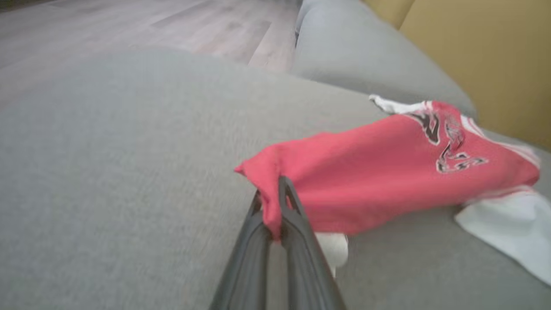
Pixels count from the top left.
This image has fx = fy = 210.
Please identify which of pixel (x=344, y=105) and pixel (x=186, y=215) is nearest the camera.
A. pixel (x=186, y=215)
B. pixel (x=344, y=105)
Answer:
A. pixel (x=186, y=215)
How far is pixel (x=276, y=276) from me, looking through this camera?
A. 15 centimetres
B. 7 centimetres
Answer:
A. 15 centimetres
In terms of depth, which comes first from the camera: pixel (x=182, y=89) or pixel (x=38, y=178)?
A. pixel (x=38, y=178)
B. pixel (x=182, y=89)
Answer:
A. pixel (x=38, y=178)
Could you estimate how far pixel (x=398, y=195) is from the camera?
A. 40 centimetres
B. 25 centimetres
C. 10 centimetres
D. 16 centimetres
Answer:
D. 16 centimetres
